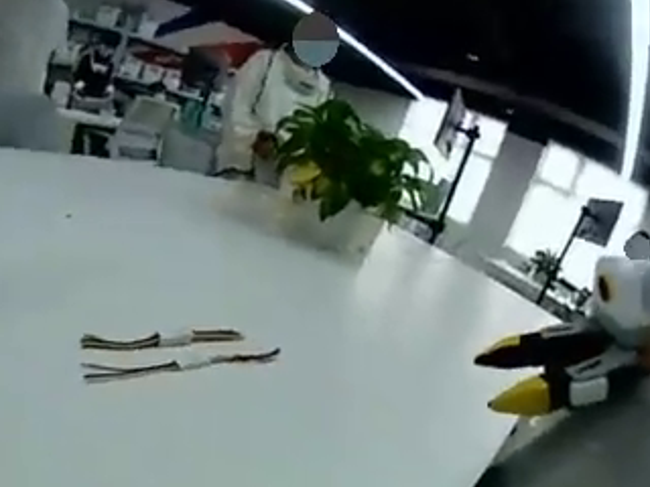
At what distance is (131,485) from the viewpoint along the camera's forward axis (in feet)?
0.60

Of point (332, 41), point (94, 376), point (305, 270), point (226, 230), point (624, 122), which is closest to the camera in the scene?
point (94, 376)

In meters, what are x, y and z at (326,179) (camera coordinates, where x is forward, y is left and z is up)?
(0.892, -0.003, 0.134)

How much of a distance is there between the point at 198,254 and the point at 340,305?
217 mm

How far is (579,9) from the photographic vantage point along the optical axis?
104.70 inches

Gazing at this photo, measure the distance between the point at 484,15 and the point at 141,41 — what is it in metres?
4.35

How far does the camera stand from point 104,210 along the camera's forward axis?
2.096 feet

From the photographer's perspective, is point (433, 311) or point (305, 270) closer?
point (305, 270)

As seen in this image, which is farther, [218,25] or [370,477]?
[218,25]

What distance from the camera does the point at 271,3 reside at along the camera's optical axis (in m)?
5.14

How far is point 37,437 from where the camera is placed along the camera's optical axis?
0.596 feet

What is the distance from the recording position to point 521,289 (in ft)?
11.13

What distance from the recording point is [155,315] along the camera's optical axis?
377mm

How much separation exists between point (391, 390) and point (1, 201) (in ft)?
1.95

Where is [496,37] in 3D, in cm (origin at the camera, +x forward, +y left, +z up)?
(388.8, -180.0, 222.1)

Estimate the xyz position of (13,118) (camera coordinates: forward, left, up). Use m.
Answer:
(0.928, 0.837, 0.393)

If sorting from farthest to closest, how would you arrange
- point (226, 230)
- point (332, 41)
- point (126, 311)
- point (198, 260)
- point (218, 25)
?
point (218, 25) → point (332, 41) → point (226, 230) → point (198, 260) → point (126, 311)

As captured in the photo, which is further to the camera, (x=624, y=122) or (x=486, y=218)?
(x=486, y=218)

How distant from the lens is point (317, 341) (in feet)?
1.52

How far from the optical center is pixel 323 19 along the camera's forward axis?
1.80m

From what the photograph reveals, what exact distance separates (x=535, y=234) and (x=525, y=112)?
1.69 m

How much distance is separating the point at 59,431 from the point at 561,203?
5.91 m

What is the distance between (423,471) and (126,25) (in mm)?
6362
